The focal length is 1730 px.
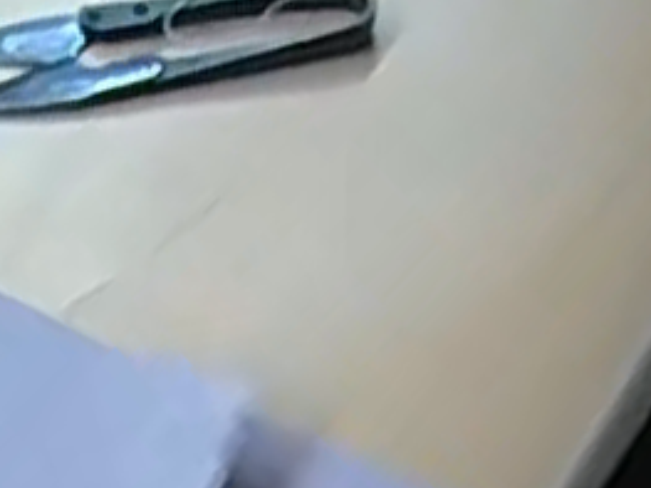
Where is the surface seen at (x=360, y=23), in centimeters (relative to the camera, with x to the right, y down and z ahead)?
(0.7, -5.0, 40.0)

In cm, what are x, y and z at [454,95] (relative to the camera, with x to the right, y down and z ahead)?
(2.8, -3.3, 40.0)

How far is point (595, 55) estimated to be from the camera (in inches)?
16.11

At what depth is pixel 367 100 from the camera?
397mm

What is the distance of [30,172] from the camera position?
37.7 centimetres

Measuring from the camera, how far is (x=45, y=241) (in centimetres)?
37.1

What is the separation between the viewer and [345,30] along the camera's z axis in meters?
0.400

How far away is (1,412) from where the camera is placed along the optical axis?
352 millimetres

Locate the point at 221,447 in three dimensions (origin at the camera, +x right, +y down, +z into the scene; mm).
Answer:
(-20, 39, 332)

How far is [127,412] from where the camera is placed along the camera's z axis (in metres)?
0.347

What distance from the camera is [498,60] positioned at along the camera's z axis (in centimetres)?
40.5

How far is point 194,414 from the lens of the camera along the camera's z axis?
0.341 meters
